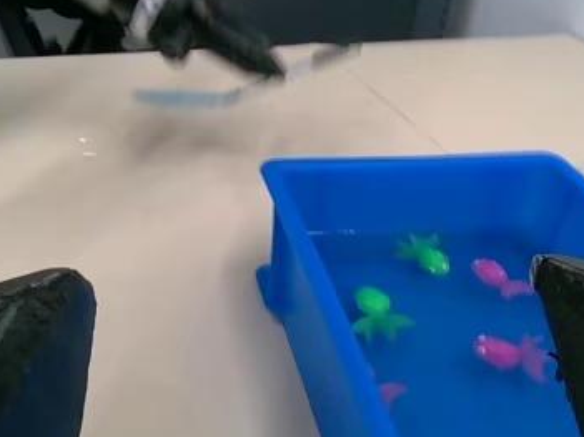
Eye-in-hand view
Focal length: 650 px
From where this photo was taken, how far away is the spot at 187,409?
30.6 centimeters
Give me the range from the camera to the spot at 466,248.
41.1 centimeters
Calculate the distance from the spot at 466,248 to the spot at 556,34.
63.6 centimeters
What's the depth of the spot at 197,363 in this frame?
33.2 centimeters
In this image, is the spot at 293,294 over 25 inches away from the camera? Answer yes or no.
no
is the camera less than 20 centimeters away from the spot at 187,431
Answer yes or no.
no
